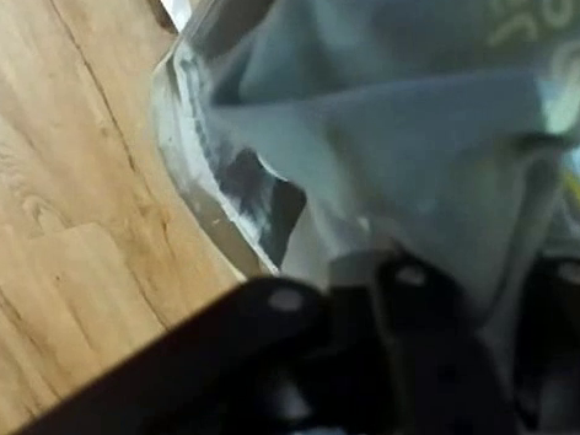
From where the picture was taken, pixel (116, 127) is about 125.5 cm away.
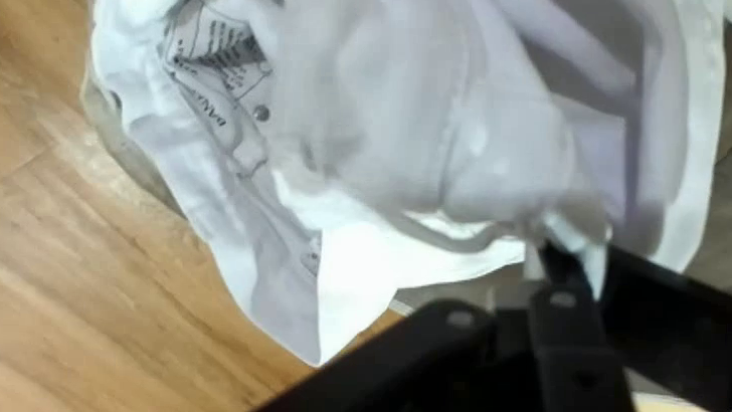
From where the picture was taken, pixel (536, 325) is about 11.6 cm away.
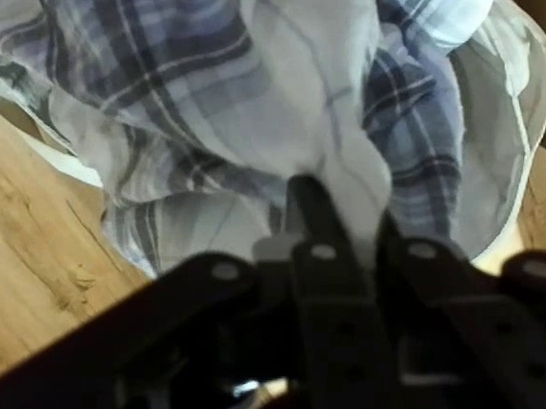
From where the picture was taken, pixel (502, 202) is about 57.0 cm away.
